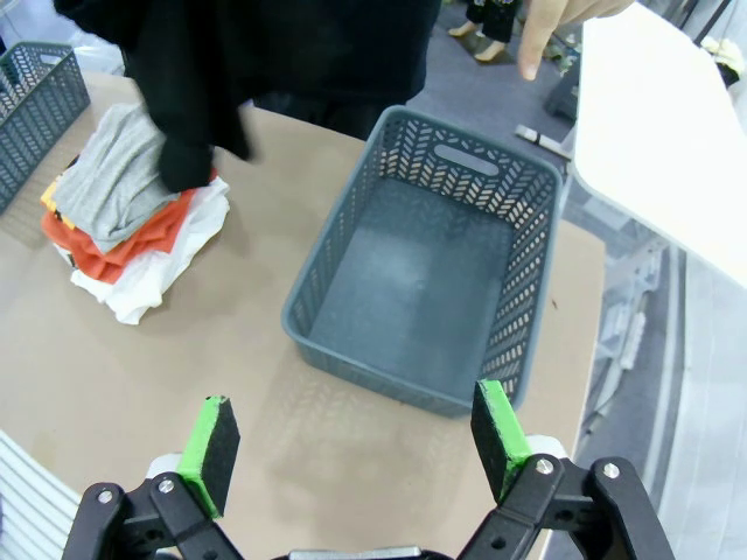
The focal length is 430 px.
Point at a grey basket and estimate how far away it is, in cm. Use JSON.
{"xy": [416, 298], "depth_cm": 50.7}
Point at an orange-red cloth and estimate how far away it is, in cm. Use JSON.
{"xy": [156, 236], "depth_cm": 42.4}
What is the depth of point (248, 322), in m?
0.475
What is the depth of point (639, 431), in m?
1.349
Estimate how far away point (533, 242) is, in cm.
46.1
